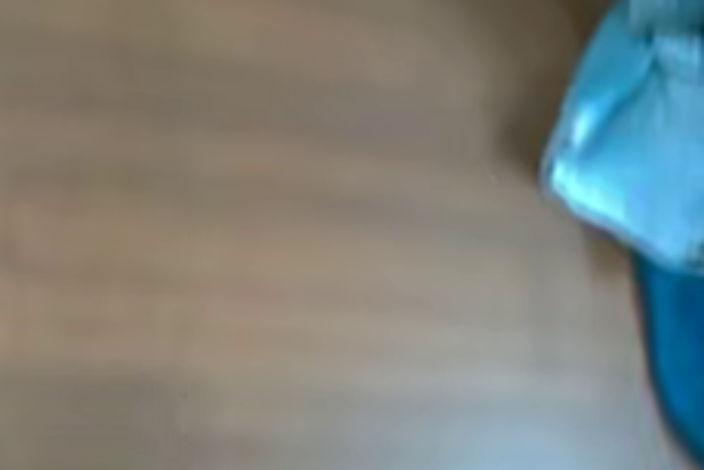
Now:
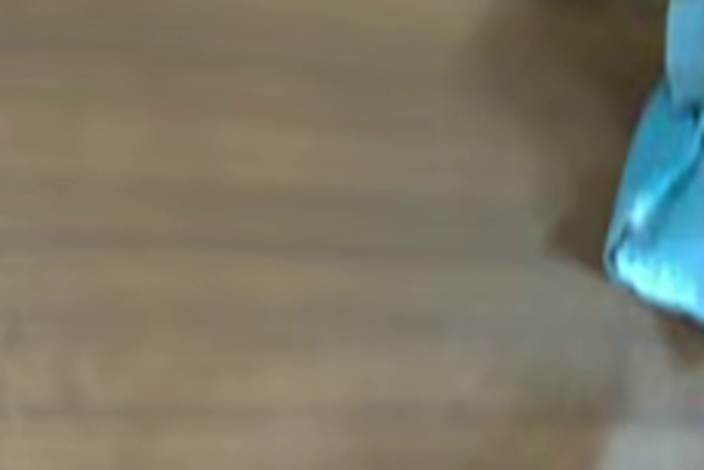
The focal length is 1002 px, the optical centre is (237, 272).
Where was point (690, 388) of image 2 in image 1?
[603, 300]
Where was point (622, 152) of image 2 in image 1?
[573, 63]
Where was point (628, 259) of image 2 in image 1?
[564, 170]
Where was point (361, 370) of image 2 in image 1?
[294, 251]
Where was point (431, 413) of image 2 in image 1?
[357, 299]
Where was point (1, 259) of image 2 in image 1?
out of view
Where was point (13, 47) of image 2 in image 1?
out of view
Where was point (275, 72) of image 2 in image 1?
out of view
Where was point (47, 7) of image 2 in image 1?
out of view
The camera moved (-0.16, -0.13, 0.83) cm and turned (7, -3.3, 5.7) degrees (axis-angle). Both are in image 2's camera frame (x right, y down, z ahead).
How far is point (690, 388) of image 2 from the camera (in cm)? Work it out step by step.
In image 1: (603, 300)
Lens distortion: small
Corrected for the turn = (603, 300) rotated by (-7, 3.3, -5.7) degrees = (681, 385)
Shift in x = 681 - 690 = -9 px, too small to triangulate
Depth by eye ≈ 62.7 cm
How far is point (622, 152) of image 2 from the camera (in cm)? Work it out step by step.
In image 1: (573, 63)
Lens distortion: small
Corrected for the turn = (573, 63) rotated by (-7, 3.3, -5.7) degrees = (614, 150)
Shift in x = 614 - 622 = -8 px, too small to triangulate
Depth by eye ≈ 71.0 cm
